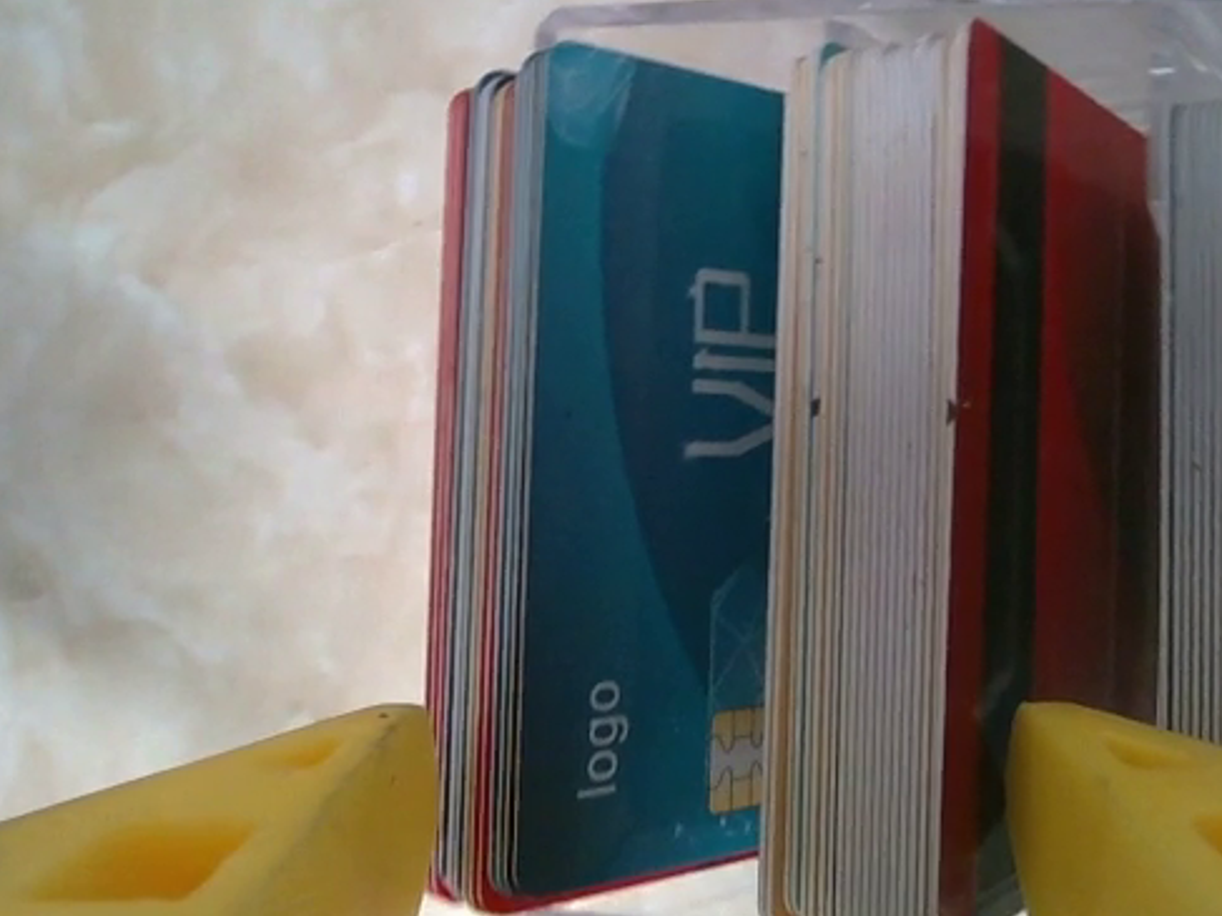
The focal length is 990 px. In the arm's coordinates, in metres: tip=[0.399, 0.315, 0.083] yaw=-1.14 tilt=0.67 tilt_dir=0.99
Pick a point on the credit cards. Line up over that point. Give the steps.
Credit cards: at (641, 470)
Going straight down, the gripper lands at: (754, 731)
Gap right in the picture ≈ -0.010 m
Gap up in the picture ≈ 0.027 m
Picture right, in the arm's axes = (cos(yaw), sin(yaw)) = (cos(-1.14), sin(-1.14)) = (0.418, -0.909)
Picture up, in the arm's axes = (-sin(yaw), cos(yaw)) = (0.909, 0.418)
Move = gap right × picture right + gap up × picture up = -0.010 × (0.418, -0.909) + 0.027 × (0.909, 0.418) = (0.020, 0.020) m
Goal = tip + move = (0.399, 0.315) + (0.020, 0.020) = (0.419, 0.335) m
Distance to move = √(0.020² + 0.020²) = 0.028 m
Already lined up (within 0.02 m)? 0.028 ≥ 0.02, so no
